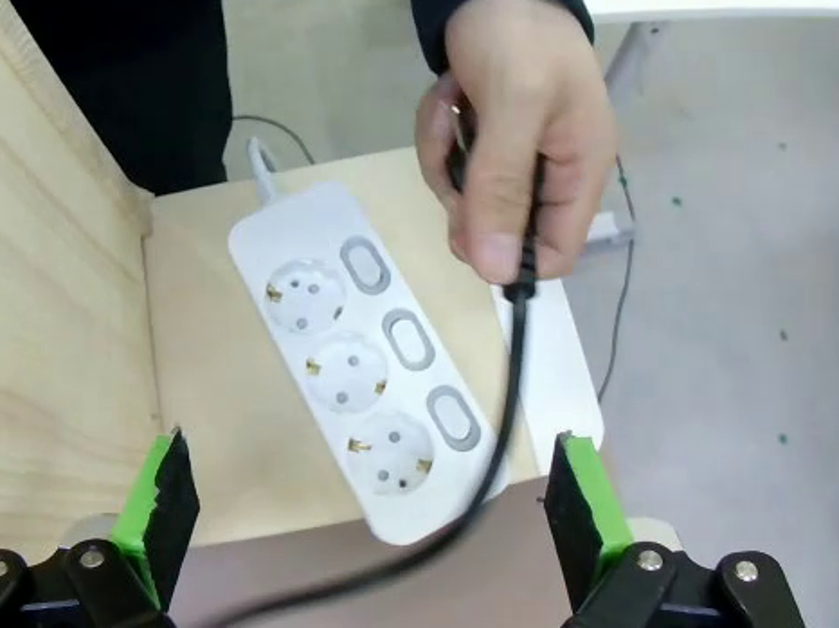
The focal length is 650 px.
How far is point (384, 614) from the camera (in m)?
0.337
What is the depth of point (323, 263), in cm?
31.4
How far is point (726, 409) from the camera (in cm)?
124.3
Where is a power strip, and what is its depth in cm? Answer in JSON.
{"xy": [404, 425], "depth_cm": 28.6}
